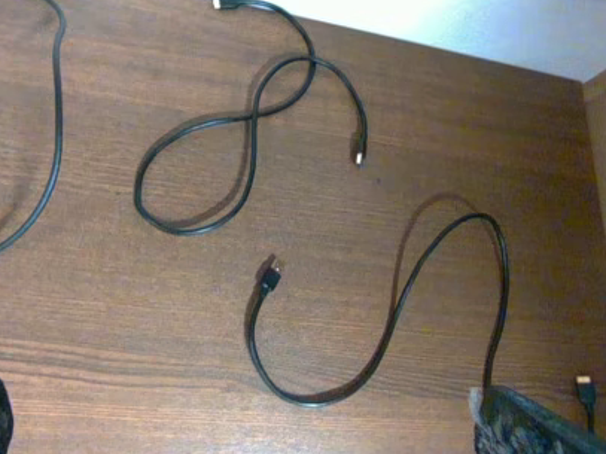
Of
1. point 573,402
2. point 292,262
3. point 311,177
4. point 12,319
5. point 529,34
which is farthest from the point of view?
point 529,34

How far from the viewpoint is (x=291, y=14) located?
570 millimetres

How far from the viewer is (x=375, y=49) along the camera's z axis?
1.967ft

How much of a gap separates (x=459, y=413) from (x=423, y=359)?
0.211 feet

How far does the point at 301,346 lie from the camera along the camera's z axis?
0.467 m

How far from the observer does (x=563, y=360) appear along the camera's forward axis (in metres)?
0.575

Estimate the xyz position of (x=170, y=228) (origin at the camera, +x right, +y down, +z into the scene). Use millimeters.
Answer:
(-126, 1, 448)

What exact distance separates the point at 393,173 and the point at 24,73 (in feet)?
1.307

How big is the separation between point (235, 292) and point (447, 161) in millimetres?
302

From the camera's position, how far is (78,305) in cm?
40.3

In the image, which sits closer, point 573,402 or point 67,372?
point 67,372

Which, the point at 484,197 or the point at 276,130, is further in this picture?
the point at 484,197

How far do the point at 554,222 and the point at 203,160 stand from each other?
17.13 inches

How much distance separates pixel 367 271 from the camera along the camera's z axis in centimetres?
51.4

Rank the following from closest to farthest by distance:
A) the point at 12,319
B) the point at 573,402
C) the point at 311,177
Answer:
the point at 12,319, the point at 311,177, the point at 573,402

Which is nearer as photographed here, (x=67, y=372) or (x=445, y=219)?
(x=67, y=372)

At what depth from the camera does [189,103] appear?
49.3 cm

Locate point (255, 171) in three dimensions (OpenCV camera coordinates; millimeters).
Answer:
(-50, -57, 499)

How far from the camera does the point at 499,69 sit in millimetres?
664

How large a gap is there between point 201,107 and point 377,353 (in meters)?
0.307

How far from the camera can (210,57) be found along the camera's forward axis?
1.692ft

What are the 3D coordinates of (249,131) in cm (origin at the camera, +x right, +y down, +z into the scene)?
(-5.7, -10.1, 50.9)

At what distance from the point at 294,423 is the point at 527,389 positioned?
269mm
